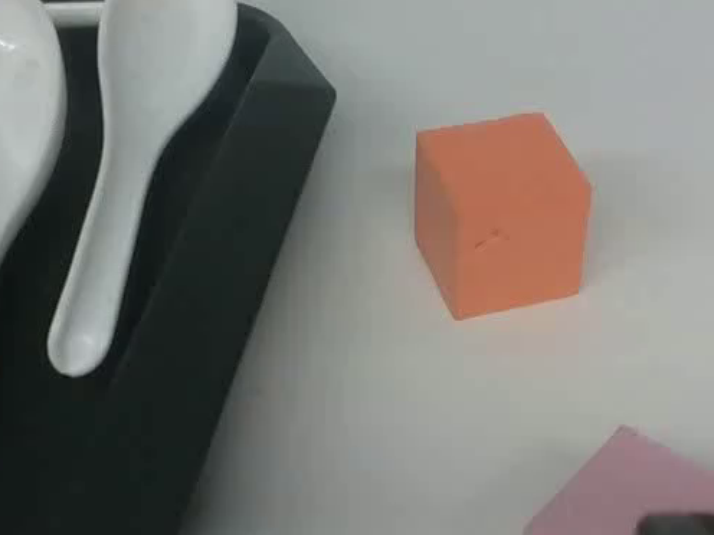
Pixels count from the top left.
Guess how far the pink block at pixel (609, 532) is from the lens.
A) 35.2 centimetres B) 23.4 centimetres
B
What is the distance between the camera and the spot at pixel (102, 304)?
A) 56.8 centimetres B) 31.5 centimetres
B
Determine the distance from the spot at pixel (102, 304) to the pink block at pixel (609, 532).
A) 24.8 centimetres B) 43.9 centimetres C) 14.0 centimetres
C
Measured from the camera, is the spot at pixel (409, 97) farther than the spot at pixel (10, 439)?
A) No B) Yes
B
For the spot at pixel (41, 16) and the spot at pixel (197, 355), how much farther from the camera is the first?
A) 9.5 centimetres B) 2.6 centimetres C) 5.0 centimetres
A
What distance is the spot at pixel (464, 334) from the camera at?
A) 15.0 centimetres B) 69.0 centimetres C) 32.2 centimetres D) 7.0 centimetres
C
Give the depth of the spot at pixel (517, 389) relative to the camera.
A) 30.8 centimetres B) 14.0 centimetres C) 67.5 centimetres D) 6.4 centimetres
A
